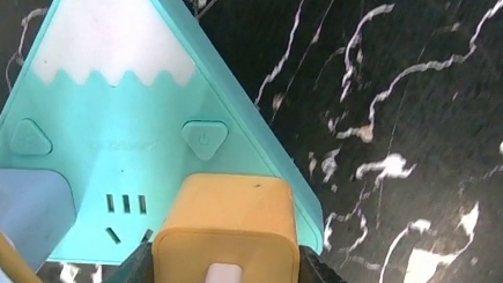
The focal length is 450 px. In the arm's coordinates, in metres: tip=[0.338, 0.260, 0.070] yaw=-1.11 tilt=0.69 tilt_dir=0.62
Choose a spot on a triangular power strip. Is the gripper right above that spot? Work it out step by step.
Triangular power strip: at (126, 103)
Where the gripper would land: (226, 254)
Gap right in the image ≈ -0.036 m
Gap up in the image ≈ 0.049 m
Image right, in the arm's axes = (cos(yaw), sin(yaw)) = (cos(-1.11), sin(-1.11)) = (0.445, -0.896)
Image up, in the arm's axes = (-sin(yaw), cos(yaw)) = (0.896, 0.445)
Move = gap right × image right + gap up × image up = -0.036 × (0.445, -0.896) + 0.049 × (0.896, 0.445) = (0.028, 0.054) m
New position = tip + move = (0.338, 0.260) + (0.028, 0.054) = (0.366, 0.314) m
Distance to move = √(0.028² + 0.054²) = 0.061 m
Lined up (within 0.02 m)? 0.061 ≥ 0.02, so no
